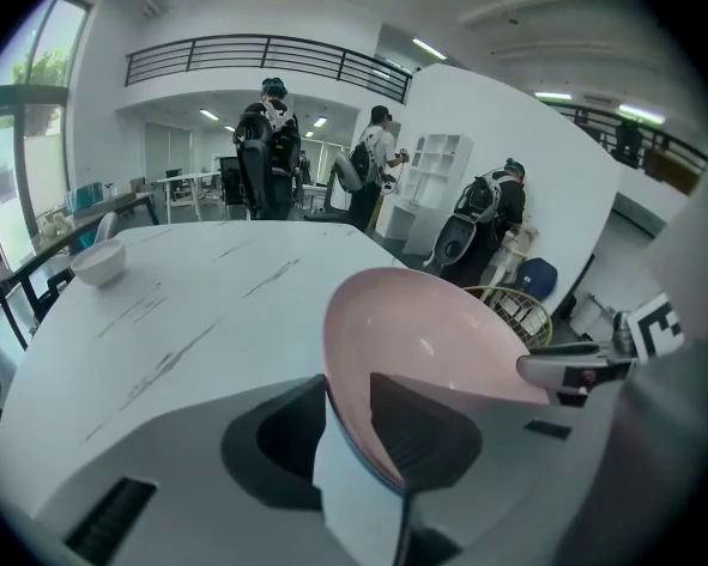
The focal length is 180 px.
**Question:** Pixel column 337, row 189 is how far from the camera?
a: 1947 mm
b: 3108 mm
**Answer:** b

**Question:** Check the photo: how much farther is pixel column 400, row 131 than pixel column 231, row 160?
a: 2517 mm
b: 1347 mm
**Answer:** b

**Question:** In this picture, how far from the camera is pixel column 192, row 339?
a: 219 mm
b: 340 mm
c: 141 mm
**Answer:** c

